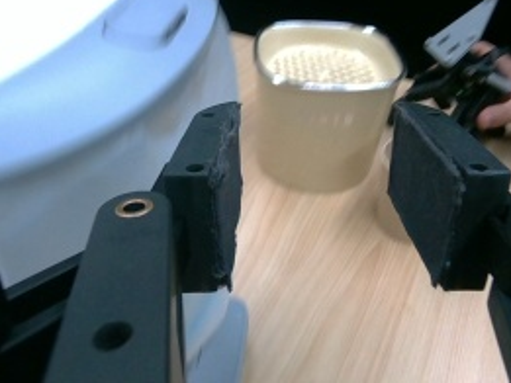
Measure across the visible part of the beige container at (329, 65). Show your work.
Physical size: about 18.7 cm
Opposite edges: (329, 22), (329, 190)
Size in the image = 190 - 22 = 168 px
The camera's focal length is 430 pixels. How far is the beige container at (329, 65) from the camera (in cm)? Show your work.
Distance from the camera = focal length * physical size / size in the image = 430 * 18.7 / 168 = 47.9 cm
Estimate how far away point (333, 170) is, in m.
0.42
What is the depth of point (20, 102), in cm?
10.8
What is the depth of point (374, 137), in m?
0.43
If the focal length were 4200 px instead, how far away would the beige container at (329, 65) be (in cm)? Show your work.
Distance from the camera = focal length * physical size / size in the image = 4200 * 18.7 / 168 = 467.5 cm
